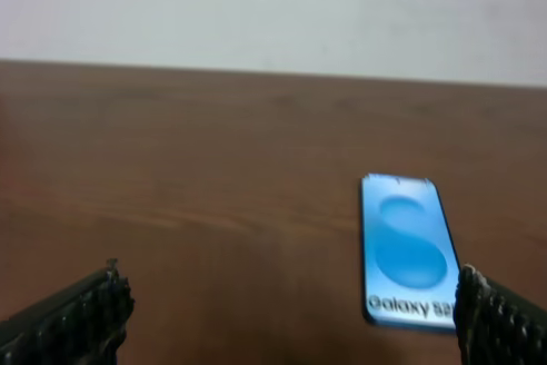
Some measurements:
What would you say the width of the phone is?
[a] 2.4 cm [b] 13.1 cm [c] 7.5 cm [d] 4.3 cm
[c]
